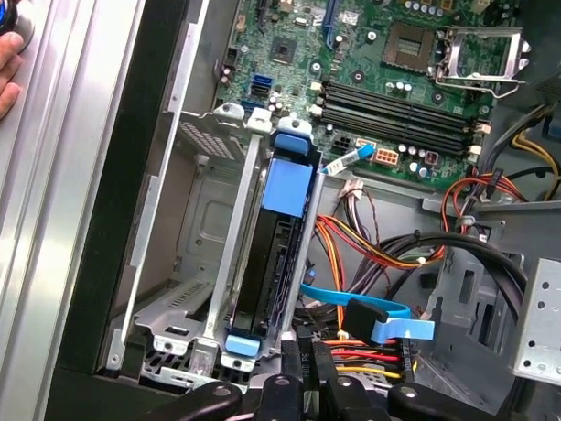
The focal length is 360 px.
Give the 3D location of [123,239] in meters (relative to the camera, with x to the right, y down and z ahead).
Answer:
(-0.073, 0.013, 0.166)

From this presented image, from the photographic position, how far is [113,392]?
0.543 ft

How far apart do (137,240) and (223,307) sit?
0.056 meters

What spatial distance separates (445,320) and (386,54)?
0.768 ft

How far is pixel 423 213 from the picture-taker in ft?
1.103

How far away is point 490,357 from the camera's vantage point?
0.248 m

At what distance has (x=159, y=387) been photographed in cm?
16.9

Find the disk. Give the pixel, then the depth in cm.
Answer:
(274, 256), 18.7 cm

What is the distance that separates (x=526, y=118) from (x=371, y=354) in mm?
272

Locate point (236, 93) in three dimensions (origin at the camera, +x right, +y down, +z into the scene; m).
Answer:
(-0.039, -0.104, 0.324)

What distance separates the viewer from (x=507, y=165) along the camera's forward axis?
336mm

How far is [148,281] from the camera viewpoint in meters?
0.249

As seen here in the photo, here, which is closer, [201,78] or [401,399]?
[401,399]

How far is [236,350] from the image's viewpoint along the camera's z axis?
0.178 metres

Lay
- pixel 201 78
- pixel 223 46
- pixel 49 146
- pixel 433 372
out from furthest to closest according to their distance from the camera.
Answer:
pixel 49 146 → pixel 223 46 → pixel 201 78 → pixel 433 372

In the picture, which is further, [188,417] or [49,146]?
[49,146]

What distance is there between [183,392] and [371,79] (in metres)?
0.288

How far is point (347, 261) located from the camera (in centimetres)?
33.1

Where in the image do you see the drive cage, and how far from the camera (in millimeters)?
(195, 211), 336 millimeters
